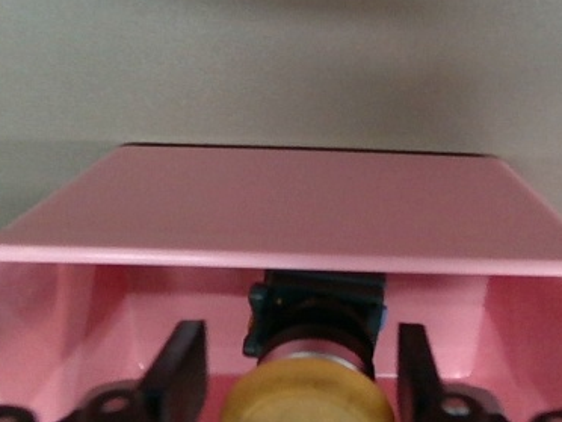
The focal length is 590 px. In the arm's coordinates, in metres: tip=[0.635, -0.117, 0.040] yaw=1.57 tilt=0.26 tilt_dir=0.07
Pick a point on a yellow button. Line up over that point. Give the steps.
Yellow button: pixel (307, 421)
Where the gripper would land: (305, 356)
Error right in the picture ≈ 0.002 m
Error up in the picture ≈ 0.014 m (as if seen from straight overhead; perspective puts the point's pixel below the landing spot)
Picture right, in the arm's axes = (cos(yaw), sin(yaw)) = (cos(1.57), sin(1.57)) = (0.001, 1.000)
Picture up, in the arm's axes = (-sin(yaw), cos(yaw)) = (-1.000, 0.001)
Move = error right × picture right + error up × picture up = 0.002 × (0.001, 1.000) + 0.014 × (-1.000, 0.001) = (-0.014, 0.002) m
Goal = tip + move = (0.635, -0.117) + (-0.014, 0.002) = (0.621, -0.115) m
Length of the move = √((-0.014)² + 0.002²) = 0.014 m
Lined up before moving (within 0.02 m)? 0.014 < 0.02, so yes
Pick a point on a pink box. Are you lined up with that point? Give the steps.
Pink box: pixel (311, 209)
Where the gripper would land: (305, 356)
Error right in the picture ≈ 0.004 m
Error up in the picture ≈ 0.047 m
Picture right, in the arm's axes = (cos(yaw), sin(yaw)) = (cos(1.57), sin(1.57)) = (0.001, 1.000)
Picture up, in the arm's axes = (-sin(yaw), cos(yaw)) = (-1.000, 0.001)
Move = error right × picture right + error up × picture up = 0.004 × (0.001, 1.000) + 0.047 × (-1.000, 0.001) = (-0.047, 0.004) m
Goal = tip + move = (0.635, -0.117) + (-0.047, 0.004) = (0.588, -0.113) m
Length of the move = √((-0.047)² + 0.004²) = 0.047 m
Lined up (within 0.02 m)? 0.047 ≥ 0.02, so no
